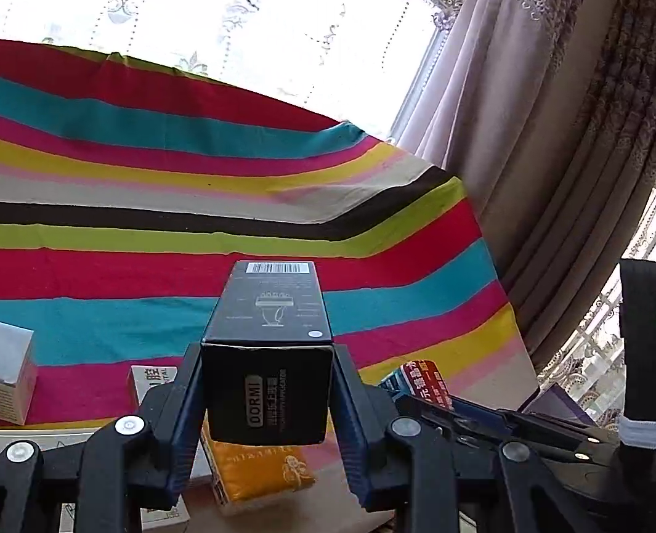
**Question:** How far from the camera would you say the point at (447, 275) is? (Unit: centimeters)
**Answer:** 55.2 cm.

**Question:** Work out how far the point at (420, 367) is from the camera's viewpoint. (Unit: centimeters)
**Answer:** About 20.7 cm.

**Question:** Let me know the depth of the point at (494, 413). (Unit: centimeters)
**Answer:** Estimated at 18.8 cm.

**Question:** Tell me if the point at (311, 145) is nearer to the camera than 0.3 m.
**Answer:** no

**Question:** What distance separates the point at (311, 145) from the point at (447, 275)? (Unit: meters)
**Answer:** My estimate is 0.355 m.

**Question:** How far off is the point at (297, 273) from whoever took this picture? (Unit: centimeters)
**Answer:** It's about 15.4 cm away.

